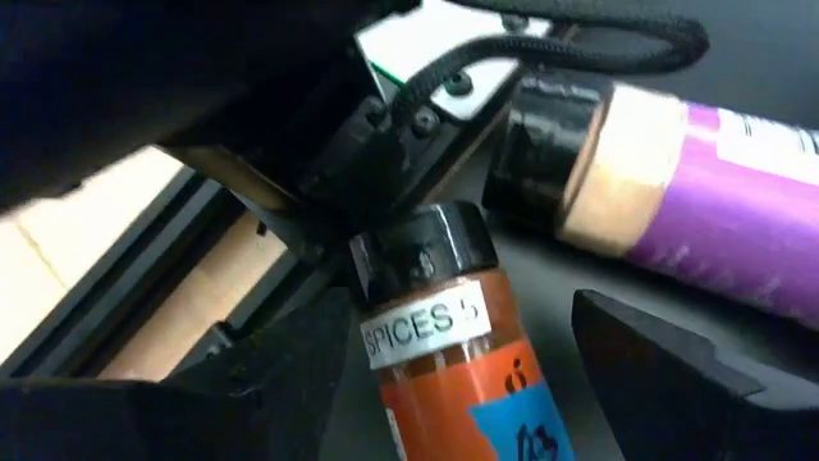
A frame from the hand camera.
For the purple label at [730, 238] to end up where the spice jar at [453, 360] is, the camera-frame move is 0.068 metres to the left, 0.029 metres down and 0.001 metres back.
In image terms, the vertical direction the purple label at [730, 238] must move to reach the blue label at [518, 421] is down.
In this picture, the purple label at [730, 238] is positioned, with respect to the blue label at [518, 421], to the right.
